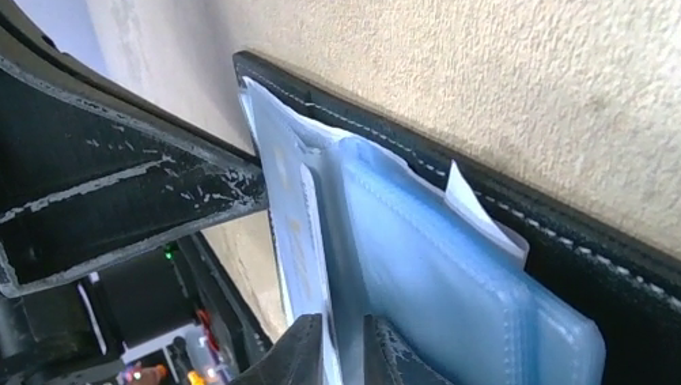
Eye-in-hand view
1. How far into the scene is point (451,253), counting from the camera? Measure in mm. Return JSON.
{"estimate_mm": 92}
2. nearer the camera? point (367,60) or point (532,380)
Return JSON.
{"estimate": "point (532,380)"}
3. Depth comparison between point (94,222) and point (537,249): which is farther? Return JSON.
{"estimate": "point (94,222)"}
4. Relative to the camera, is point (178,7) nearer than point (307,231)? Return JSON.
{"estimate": false}
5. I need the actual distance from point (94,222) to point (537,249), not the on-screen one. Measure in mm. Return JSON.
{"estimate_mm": 140}
